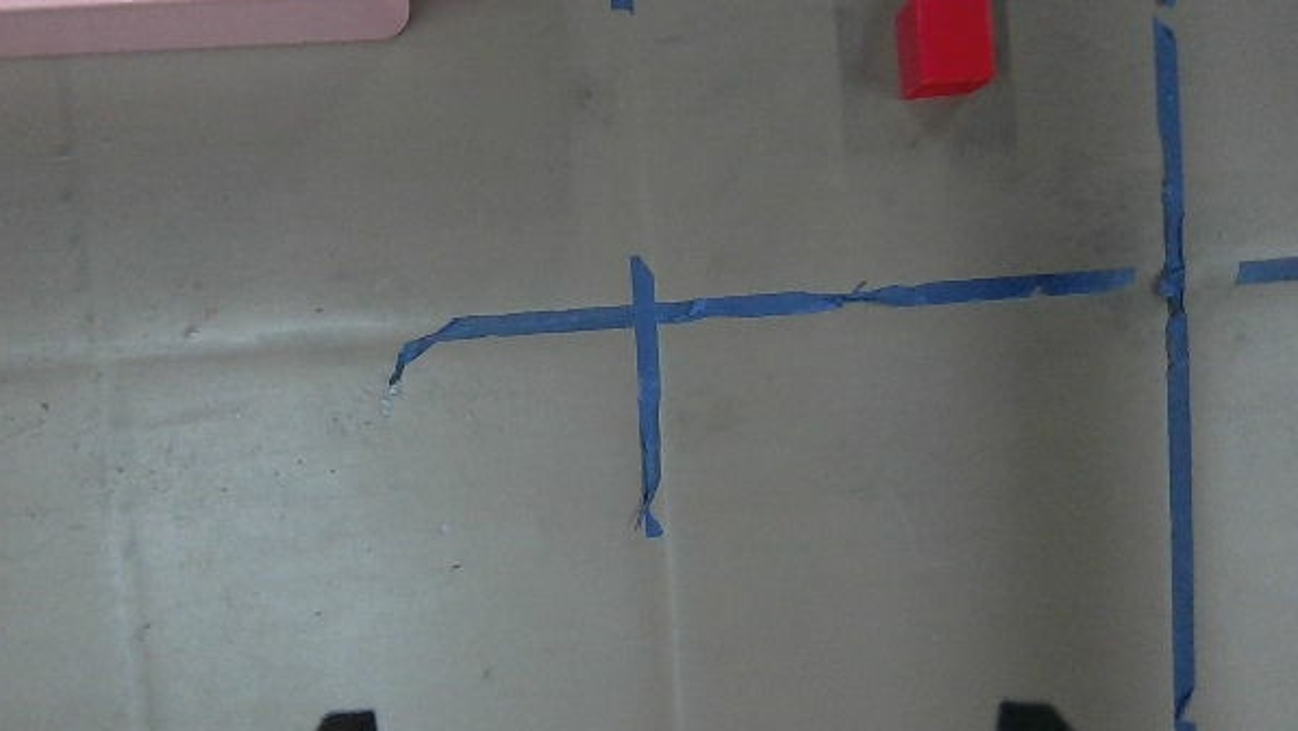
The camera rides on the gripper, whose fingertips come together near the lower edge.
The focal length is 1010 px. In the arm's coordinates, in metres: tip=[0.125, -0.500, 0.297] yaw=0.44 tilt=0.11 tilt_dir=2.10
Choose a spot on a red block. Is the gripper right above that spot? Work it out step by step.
Red block: pixel (946, 16)
Going straight down, the gripper lands at: (643, 493)
Error right in the image ≈ 0.128 m
Error up in the image ≈ 0.199 m
Image right, in the arm's axes = (cos(yaw), sin(yaw)) = (cos(0.44), sin(0.44)) = (0.905, 0.426)
Image up, in the arm's axes = (-sin(yaw), cos(yaw)) = (-0.426, 0.905)
Move = error right * image right + error up * image up = 0.128 * (0.905, 0.426) + 0.199 * (-0.426, 0.905) = (0.031, 0.235) m
Goal = tip + move = (0.125, -0.500) + (0.031, 0.235) = (0.156, -0.265) m
Distance to move = sqrt(0.031^2 + 0.235^2) = 0.237 m
Lined up (within 0.02 m)? 0.237 >= 0.02, so no
